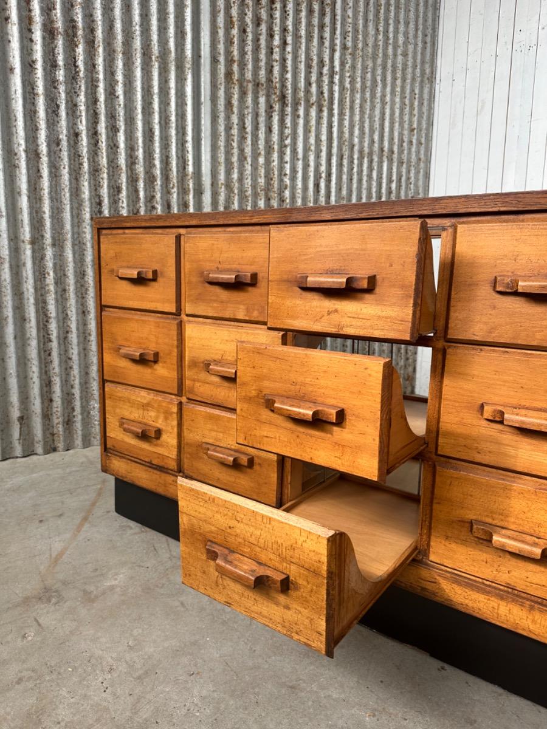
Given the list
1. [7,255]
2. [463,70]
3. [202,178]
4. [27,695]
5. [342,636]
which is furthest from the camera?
[463,70]

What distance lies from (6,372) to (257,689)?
1.81 metres

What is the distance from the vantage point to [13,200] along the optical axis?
88.9 inches

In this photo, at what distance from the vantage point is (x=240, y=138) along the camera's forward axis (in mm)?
2727

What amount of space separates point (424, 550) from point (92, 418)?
6.14ft

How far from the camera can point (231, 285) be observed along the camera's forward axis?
4.62ft

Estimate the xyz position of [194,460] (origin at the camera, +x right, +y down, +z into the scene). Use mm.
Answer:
(-235, 286, 1575)

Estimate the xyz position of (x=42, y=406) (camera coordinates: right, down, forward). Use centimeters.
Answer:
(-107, 19, 243)

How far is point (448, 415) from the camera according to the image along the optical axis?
1.09m

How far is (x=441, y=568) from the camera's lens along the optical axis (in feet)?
3.76

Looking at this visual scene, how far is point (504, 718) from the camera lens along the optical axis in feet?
3.42

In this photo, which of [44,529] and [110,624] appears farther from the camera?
[44,529]

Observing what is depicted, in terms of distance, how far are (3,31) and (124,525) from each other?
2.00 metres

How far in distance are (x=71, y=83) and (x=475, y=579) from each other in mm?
2409

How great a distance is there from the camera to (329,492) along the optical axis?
4.90ft

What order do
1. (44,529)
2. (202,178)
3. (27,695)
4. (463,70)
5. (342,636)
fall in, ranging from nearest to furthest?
(342,636) → (27,695) → (44,529) → (202,178) → (463,70)

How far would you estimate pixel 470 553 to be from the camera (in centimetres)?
110

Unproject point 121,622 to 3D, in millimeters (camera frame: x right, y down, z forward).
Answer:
(-380, 644, 1317)

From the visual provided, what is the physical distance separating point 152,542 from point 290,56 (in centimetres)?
252

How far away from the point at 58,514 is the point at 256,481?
0.90 m

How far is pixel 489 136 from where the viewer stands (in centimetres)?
303

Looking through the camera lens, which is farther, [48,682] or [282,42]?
[282,42]

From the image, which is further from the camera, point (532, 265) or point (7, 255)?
point (7, 255)
